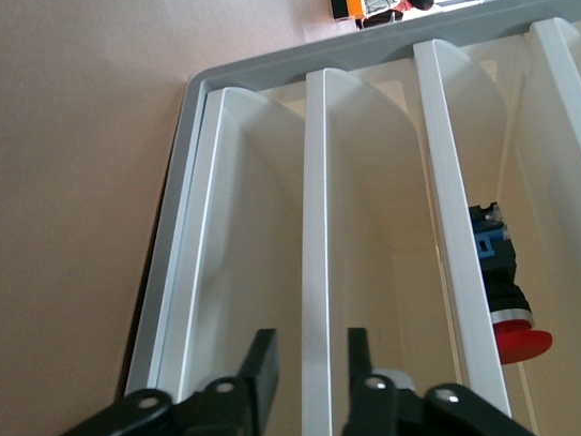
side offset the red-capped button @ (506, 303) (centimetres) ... 9 to the right
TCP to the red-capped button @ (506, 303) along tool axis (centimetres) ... 3
